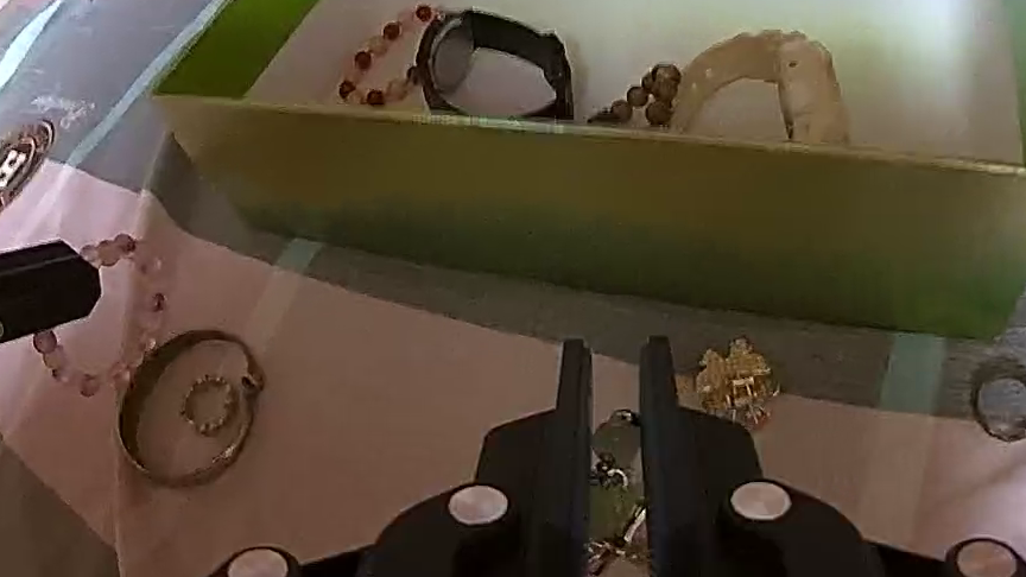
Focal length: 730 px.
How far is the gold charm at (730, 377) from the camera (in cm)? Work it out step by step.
Physical span ≈ 2.2 cm
Edge pixels: (700, 364), (774, 396)
Span in the image = √((774 - 700)² + (396 - 364)²) = 81 px
Depth = focal length · physical span / span in the image = 730 · 2.2 / 81 = 19.8 cm
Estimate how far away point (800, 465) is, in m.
0.173
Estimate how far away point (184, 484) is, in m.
0.190
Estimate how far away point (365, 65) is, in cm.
31.1
